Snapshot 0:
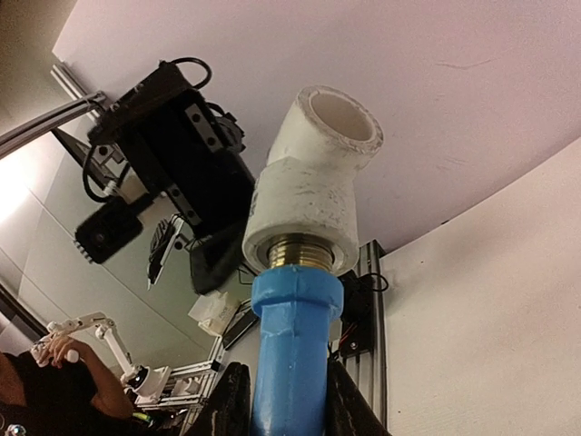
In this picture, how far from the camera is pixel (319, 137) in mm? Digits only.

95

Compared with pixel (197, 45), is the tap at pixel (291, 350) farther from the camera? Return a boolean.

False

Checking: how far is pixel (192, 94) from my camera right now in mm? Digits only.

192

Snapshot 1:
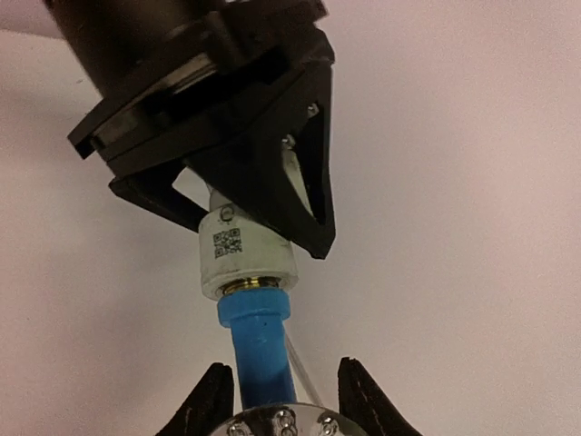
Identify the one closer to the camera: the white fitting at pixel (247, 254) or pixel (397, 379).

white fitting at pixel (247, 254)

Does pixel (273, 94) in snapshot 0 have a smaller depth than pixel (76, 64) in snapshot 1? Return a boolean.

False

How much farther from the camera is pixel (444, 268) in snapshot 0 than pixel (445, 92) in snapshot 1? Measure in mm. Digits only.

165

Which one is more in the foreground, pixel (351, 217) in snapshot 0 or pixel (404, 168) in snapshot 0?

pixel (351, 217) in snapshot 0

